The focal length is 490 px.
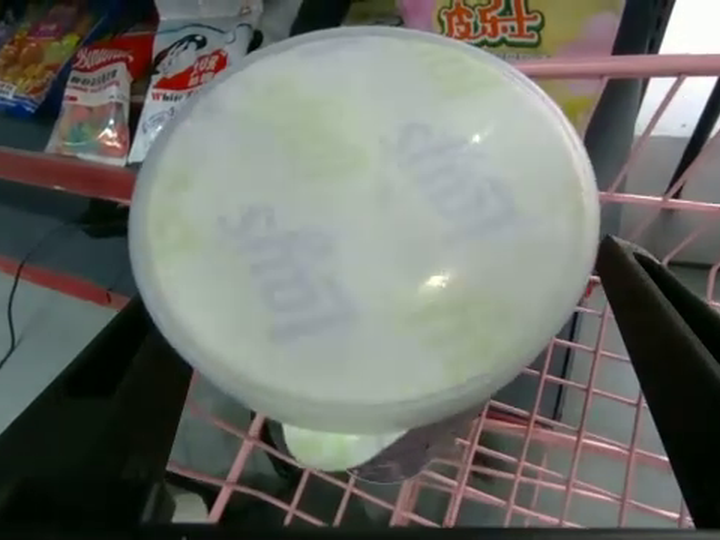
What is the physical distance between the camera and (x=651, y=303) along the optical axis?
0.317ft

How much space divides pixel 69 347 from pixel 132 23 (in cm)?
72.3

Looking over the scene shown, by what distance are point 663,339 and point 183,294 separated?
0.086 m

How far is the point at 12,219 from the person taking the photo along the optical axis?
116.0 cm

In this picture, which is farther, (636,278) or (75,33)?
(75,33)

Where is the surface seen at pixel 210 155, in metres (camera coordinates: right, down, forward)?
(-0.023, -0.018, 0.077)

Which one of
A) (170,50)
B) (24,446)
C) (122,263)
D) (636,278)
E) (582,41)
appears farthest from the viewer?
(122,263)

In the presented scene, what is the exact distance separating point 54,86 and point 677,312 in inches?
29.06

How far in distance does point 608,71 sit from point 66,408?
21.3 cm

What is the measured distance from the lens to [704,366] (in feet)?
0.261

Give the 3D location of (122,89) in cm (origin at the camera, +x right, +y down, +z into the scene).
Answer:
(-27.0, -20.6, 56.6)

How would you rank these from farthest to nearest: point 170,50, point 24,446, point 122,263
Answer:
1. point 122,263
2. point 170,50
3. point 24,446

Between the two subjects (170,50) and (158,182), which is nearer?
(158,182)

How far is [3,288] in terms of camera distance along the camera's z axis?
1200 millimetres

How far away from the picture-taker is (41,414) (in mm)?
73

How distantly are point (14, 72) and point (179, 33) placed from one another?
0.257 metres

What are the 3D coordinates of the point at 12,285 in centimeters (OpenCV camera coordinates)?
(-83.0, 3.8, 119.4)

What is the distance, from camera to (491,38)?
0.341 m

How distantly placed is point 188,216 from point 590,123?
1.294ft

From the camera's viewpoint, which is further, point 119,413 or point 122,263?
point 122,263

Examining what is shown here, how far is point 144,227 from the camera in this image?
0.234 ft

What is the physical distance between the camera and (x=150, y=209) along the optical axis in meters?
0.072

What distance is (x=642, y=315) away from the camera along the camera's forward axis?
100 millimetres
